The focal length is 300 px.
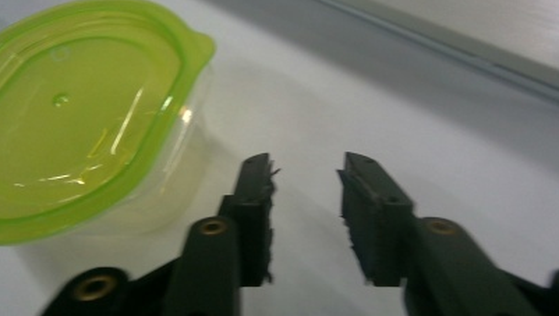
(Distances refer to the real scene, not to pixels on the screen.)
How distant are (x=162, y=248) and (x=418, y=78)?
158 mm

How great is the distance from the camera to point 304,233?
0.445 ft

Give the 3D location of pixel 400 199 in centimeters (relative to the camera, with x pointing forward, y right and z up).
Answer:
(7.5, 3.0, -1.0)

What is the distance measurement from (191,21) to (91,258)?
0.161 metres

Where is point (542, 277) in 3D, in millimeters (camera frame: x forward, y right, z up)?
(115, 101, -46)

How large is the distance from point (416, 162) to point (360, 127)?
3.2cm

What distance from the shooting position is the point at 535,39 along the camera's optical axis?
14.7 cm

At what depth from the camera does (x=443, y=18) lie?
0.529ft

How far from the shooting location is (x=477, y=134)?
145 millimetres

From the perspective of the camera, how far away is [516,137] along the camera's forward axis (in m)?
0.142

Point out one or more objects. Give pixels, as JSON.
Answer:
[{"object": "tub", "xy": [84, 113]}]

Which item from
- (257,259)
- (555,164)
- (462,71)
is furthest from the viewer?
(462,71)

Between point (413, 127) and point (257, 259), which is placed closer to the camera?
point (257, 259)

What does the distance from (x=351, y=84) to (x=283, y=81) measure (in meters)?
0.039

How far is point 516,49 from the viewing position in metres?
0.146

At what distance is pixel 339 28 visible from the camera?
0.621ft

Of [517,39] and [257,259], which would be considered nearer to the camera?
[257,259]

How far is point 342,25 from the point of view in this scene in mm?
190
